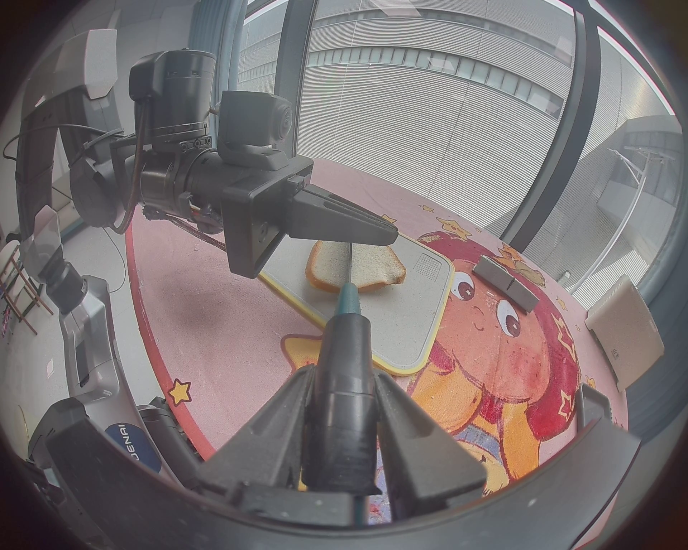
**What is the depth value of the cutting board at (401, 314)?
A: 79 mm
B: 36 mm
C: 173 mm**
C

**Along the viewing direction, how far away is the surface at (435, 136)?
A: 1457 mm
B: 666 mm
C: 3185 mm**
B

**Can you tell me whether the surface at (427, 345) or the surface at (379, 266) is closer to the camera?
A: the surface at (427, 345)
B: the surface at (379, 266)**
A

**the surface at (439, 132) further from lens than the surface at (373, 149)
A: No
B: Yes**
A

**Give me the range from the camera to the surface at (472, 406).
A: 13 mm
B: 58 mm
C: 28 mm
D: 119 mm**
D

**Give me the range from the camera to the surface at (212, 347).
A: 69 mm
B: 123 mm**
B

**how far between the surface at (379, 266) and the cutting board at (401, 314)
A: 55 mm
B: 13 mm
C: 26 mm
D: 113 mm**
A

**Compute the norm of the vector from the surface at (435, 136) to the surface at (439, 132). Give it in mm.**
24 mm

